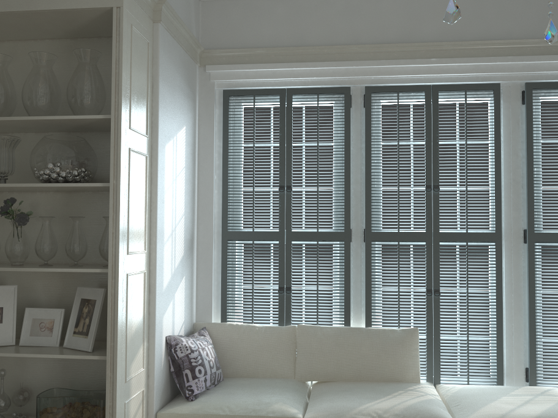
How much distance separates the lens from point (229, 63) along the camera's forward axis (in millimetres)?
3720

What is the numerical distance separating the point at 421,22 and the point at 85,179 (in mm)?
2353

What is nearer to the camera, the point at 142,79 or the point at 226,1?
the point at 142,79

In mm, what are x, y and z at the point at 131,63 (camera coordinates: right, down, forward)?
(-715, -706, 2654)

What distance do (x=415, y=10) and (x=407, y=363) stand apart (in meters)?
2.29

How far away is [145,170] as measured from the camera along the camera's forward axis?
2852mm

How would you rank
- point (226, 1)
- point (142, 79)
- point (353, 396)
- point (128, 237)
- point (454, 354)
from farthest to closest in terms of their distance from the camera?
1. point (226, 1)
2. point (454, 354)
3. point (353, 396)
4. point (142, 79)
5. point (128, 237)

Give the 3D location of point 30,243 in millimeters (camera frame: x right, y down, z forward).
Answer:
(-1300, 183, 2858)

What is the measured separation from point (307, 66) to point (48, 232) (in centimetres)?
194

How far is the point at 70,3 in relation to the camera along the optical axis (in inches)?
102

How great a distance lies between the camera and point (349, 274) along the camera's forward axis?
3545 mm

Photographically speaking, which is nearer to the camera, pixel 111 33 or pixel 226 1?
pixel 111 33

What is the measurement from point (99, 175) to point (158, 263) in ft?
1.88

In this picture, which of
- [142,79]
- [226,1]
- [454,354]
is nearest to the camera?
[142,79]

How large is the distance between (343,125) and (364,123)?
0.46 feet

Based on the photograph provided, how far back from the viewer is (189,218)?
3.52 meters

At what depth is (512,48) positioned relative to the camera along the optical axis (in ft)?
11.5

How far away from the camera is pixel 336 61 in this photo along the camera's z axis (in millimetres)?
3607

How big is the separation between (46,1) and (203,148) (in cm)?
139

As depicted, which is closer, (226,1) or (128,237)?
(128,237)

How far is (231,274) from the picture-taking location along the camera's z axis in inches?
147

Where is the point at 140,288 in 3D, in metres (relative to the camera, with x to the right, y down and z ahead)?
(-0.71, 0.41, 2.78)

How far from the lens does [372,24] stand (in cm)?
362
